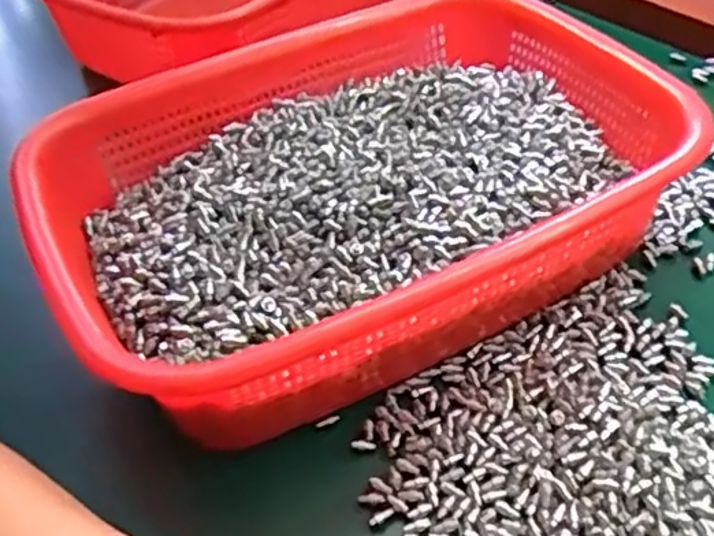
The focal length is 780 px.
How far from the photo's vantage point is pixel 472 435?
0.310 m

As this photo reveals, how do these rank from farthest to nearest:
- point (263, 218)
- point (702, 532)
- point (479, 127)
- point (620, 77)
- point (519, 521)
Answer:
point (620, 77), point (479, 127), point (263, 218), point (519, 521), point (702, 532)

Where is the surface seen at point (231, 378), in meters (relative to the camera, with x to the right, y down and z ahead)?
(-0.041, 0.036, 0.255)

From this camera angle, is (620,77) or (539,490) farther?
(620,77)

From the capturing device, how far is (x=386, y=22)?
438 millimetres

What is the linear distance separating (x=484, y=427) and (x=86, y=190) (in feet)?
0.730

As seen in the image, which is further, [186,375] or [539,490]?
[539,490]

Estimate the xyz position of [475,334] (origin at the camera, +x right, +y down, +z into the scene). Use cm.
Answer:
(5.2, 2.9, 33.6)

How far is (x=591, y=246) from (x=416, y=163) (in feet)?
0.312

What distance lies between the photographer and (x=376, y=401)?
32.5 centimetres

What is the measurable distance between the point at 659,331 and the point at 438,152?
136 millimetres

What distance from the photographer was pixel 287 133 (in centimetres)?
40.2

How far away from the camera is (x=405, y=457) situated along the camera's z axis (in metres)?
0.305

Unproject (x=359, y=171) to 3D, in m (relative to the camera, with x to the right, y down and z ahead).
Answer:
(0.001, -0.046, 0.374)

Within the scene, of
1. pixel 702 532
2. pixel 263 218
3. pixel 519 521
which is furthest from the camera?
pixel 263 218

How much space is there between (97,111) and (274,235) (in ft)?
0.358

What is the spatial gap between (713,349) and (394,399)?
0.463 feet

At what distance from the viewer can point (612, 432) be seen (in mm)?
294

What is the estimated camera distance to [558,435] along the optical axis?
0.994ft

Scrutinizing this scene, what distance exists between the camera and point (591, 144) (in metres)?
0.393

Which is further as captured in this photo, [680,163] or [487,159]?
[487,159]

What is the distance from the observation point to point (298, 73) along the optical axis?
43.2 cm
